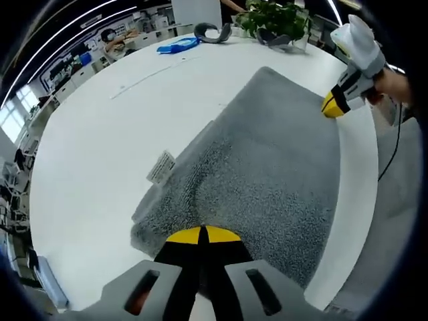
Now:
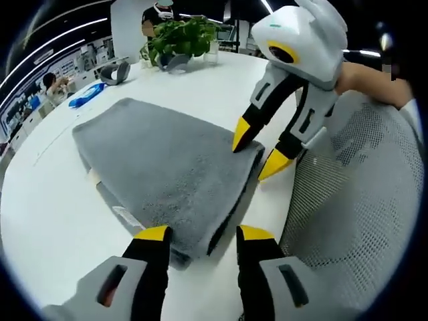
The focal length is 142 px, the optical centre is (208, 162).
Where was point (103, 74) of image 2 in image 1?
[198, 30]
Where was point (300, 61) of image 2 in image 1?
moved
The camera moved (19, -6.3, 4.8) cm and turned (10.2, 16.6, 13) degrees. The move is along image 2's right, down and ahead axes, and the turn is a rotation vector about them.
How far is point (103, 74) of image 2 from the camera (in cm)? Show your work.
Match in image 1: (198, 30)
Lens distortion: too large to triangulate
Depth by eye ≈ 43.7 cm
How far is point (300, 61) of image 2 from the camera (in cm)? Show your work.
Match in image 1: it moved, so can't triangulate
Depth by eye ≈ 7.3 cm
